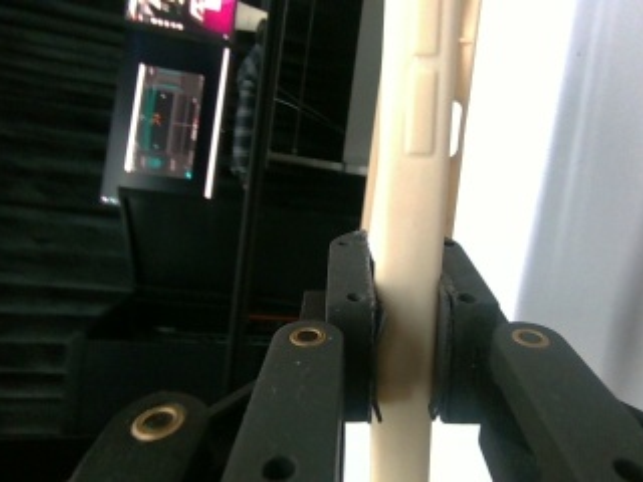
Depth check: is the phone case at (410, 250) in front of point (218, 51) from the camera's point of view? yes
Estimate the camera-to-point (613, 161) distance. about 0.162 meters
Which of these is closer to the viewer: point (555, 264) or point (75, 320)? point (555, 264)
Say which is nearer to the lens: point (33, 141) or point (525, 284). point (525, 284)
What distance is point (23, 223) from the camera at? about 2.129 meters
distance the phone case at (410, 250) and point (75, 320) about 2.430 meters
